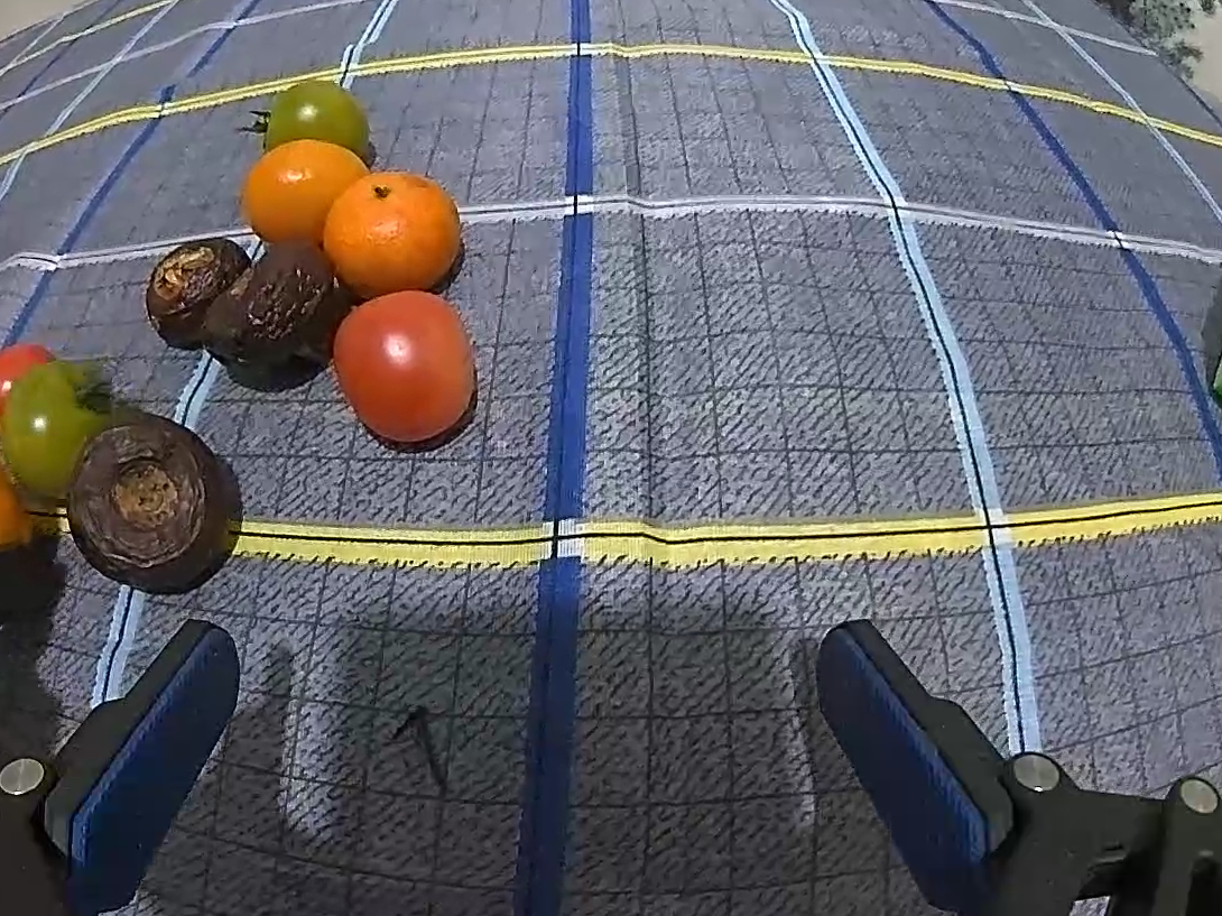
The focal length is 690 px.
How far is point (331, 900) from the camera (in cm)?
10.7
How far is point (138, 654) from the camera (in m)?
0.14
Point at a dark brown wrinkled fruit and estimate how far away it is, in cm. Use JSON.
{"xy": [154, 502], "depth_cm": 13.7}
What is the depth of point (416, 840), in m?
0.11
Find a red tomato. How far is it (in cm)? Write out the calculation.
Position in the image: (404, 360)
Edges: (381, 296), (429, 438)
Size in pixels = sqrt((429 - 381)**2 + (438 - 296)**2) = 150 px
Real size ~ 3.4 cm
Depth = focal length * real size / size in pixels = 690 * 3.4 / 150 = 15.6 cm
